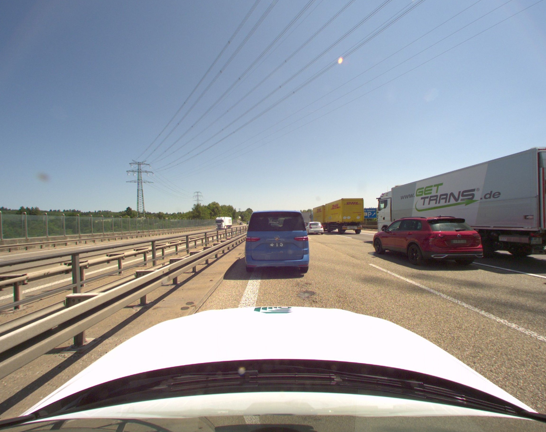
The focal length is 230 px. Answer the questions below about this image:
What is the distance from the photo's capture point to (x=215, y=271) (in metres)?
6.68

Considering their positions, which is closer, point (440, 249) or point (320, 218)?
point (440, 249)

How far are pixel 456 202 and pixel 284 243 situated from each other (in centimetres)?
847

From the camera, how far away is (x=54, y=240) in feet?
80.5

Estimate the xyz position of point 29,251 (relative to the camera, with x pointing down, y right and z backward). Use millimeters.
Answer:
(3172, -21921, -20322)

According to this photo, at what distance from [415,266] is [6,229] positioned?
31324 mm

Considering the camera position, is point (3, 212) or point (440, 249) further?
point (3, 212)

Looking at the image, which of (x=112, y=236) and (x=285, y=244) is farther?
(x=112, y=236)

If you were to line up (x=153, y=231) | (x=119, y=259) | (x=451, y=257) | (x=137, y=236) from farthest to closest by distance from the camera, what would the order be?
(x=153, y=231) > (x=137, y=236) > (x=451, y=257) > (x=119, y=259)

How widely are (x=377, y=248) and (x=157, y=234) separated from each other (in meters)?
46.2

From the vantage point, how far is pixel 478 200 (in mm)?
9008

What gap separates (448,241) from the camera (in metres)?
7.08

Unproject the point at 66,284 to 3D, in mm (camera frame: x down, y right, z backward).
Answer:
(1721, -5237, -5728)

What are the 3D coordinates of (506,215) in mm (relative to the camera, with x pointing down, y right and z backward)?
(-21, 7956, -7953)

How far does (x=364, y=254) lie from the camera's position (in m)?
10.5

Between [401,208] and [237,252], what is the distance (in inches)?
407

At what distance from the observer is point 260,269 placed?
623 cm

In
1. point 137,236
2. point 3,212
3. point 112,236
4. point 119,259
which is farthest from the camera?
point 137,236

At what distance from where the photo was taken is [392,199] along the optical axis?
14.9m

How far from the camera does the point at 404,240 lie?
841 centimetres

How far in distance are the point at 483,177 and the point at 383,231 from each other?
13.1ft

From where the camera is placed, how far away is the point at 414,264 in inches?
307

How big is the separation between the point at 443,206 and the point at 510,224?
121 inches
